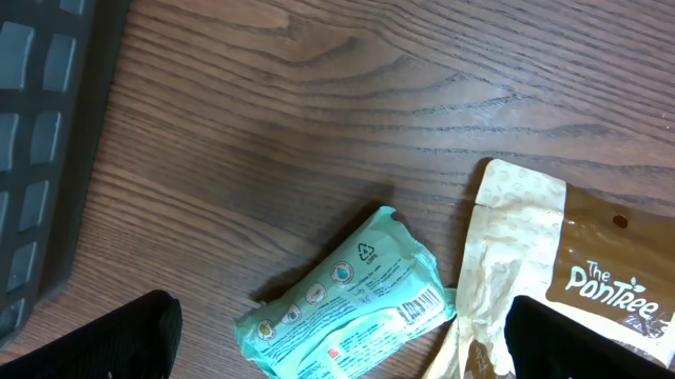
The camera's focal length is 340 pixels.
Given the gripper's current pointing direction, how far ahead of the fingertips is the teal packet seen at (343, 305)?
The teal packet seen at (343, 305): 7.6 cm.

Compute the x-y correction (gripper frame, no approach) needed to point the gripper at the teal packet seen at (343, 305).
Move the gripper 0.3 cm right and 7.3 cm down.

